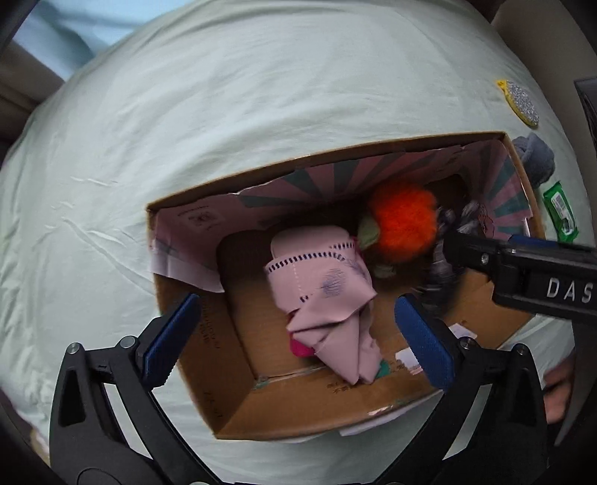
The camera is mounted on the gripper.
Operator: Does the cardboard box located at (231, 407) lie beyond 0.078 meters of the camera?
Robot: yes
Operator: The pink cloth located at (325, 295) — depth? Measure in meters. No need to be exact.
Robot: 0.13 meters
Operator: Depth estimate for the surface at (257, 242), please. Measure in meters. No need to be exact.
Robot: 0.21 meters
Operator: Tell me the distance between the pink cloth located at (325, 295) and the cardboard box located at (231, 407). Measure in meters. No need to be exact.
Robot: 0.12 meters
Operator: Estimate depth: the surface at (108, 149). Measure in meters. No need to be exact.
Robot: 0.25 meters
